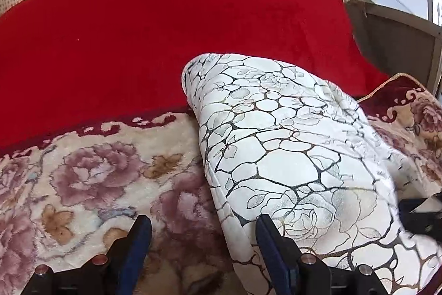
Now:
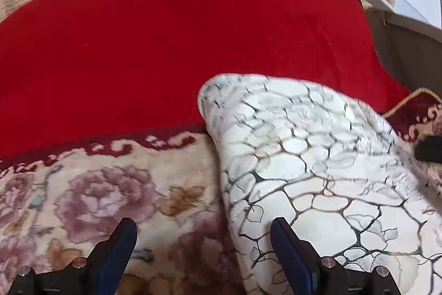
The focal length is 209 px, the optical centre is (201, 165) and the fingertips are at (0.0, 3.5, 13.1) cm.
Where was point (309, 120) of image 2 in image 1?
[281, 86]
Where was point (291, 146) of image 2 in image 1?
[263, 105]
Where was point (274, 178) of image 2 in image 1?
[248, 127]
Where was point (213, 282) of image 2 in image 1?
[189, 229]
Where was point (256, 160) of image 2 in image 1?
[233, 115]
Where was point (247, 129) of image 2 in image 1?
[226, 92]
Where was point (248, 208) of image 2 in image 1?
[224, 148]
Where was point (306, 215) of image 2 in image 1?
[274, 153]
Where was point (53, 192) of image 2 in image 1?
[47, 168]
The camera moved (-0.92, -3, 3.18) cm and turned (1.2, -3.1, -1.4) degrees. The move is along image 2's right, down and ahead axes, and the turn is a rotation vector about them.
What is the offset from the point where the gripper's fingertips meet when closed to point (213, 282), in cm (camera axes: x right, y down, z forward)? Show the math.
Match in image 1: (189, 229)
Lens distortion: too large to triangulate
Depth by eye ~ 15.7 cm
Right of the camera ~ 1.0 cm
Down from the camera ~ 9.9 cm
Offset = (right, down, depth) - fingertips = (1.0, 9.9, 15.7) - (0.0, 3.5, 13.1) = (1.0, 6.4, 2.6) cm
Between the fingers? no
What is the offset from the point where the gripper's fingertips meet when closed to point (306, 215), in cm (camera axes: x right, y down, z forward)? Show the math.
Match in image 1: (274, 153)
Lens distortion: too large to triangulate
Depth by eye ~ 11.3 cm
Right of the camera ~ 6.4 cm
Down from the camera ~ 3.1 cm
Offset = (right, down, depth) - fingertips = (6.4, 3.1, 11.3) - (0.0, 3.5, 13.1) = (6.4, -0.4, -1.8) cm
Between the fingers? no
